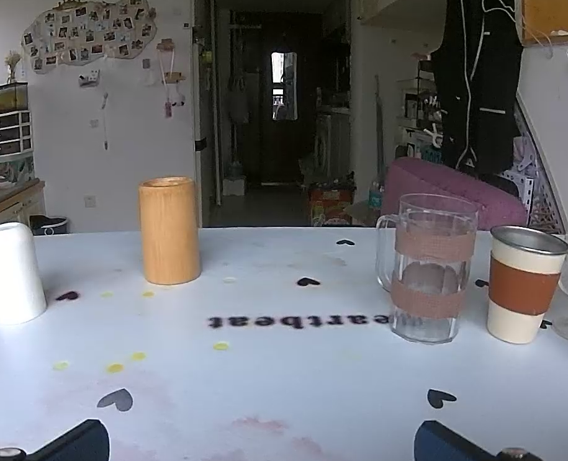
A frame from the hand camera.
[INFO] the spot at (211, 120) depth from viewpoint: 347 cm.
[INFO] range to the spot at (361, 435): 29 cm.
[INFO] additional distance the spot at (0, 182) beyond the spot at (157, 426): 220 cm.
